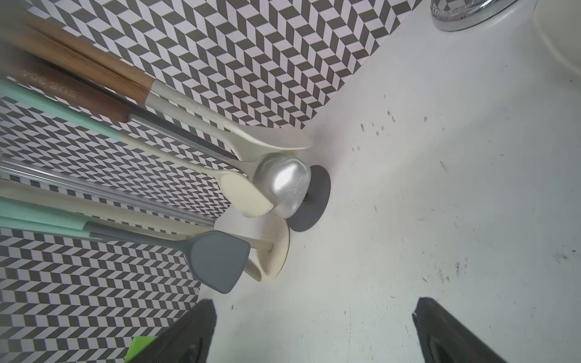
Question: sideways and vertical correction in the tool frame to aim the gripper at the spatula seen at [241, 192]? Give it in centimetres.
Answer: You'd move 9.8 centimetres left and 5.8 centimetres down.

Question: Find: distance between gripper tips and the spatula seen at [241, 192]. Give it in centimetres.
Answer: About 24.3 centimetres straight-line.

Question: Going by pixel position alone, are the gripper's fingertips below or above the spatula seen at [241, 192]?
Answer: The gripper's fingertips appear below the spatula seen at [241, 192] in the photo.

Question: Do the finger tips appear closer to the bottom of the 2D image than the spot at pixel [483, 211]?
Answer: Yes.

